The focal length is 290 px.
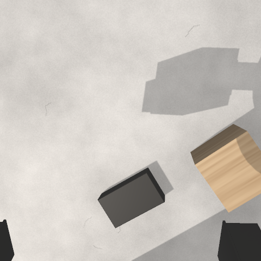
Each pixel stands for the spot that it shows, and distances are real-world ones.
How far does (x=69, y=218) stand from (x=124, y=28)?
159 mm

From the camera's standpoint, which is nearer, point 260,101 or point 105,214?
point 260,101

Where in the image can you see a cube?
[234,167]

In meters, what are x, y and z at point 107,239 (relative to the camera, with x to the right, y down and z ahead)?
(-0.019, 0.091, 0.237)

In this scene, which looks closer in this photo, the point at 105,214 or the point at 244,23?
the point at 244,23

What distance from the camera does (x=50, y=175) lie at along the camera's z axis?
0.24 meters

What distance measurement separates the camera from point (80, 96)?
0.734 feet

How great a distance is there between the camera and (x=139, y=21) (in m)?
0.21

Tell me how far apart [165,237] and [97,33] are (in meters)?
0.17

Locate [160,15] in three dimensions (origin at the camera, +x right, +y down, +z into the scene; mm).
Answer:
(22, -84, 208)

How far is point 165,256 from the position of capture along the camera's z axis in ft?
0.76

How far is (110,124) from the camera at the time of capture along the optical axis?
22.4 centimetres

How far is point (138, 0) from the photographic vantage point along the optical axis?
208mm

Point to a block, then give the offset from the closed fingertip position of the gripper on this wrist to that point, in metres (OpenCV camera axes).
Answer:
(131, 198), offset (0.007, 0.008, 0.101)

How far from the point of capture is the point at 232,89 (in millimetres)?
208

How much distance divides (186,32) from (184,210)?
0.14 metres

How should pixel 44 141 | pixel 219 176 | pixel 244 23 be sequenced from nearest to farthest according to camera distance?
1. pixel 219 176
2. pixel 244 23
3. pixel 44 141

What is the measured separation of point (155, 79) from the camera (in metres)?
0.21

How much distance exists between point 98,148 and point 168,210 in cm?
7.4
